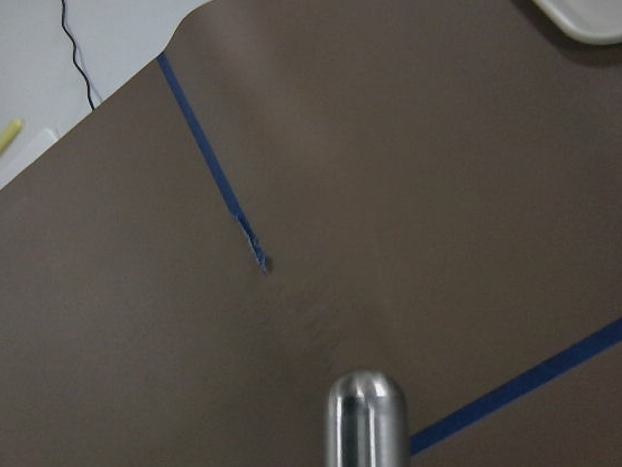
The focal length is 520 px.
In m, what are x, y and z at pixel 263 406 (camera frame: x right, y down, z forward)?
(-0.032, 0.118, 0.358)

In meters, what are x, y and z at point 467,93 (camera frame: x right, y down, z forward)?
(0.105, -0.094, 0.345)

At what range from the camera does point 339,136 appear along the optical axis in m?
0.38

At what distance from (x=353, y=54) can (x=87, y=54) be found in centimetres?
42.1

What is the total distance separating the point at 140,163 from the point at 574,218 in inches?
14.01

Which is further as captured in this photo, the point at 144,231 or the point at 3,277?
the point at 3,277

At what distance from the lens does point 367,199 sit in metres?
0.36

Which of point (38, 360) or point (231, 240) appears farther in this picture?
point (38, 360)

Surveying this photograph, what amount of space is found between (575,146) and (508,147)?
39mm

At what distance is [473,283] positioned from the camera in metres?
0.31

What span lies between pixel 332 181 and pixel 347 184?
12mm

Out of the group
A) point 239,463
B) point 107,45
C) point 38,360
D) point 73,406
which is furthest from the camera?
point 107,45

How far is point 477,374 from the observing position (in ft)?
0.98

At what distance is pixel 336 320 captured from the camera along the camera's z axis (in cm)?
34.9

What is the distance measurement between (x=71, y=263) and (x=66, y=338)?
68 millimetres

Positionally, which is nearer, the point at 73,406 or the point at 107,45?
the point at 73,406

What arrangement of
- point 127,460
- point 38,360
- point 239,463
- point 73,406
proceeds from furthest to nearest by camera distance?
point 38,360 → point 73,406 → point 127,460 → point 239,463

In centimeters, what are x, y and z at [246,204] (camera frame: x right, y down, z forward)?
(-5.0, -2.2, 40.6)

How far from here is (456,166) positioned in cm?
33.5

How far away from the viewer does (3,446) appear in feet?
1.52

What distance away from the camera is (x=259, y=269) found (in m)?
0.39

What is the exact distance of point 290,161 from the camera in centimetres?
39.8

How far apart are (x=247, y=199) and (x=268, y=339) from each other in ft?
0.36
